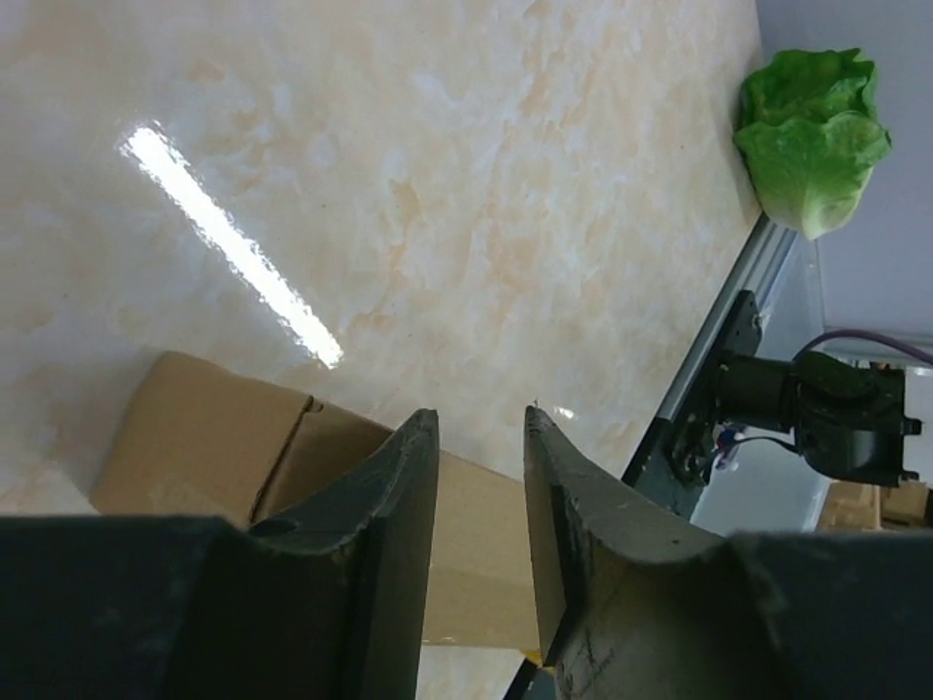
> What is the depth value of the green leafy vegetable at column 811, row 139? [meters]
Maybe 0.446 m.
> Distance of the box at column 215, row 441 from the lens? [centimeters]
About 14.9 cm.
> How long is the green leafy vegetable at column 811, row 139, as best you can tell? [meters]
0.163 m end to end.
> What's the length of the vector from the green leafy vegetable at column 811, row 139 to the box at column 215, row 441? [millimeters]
Around 486 mm.
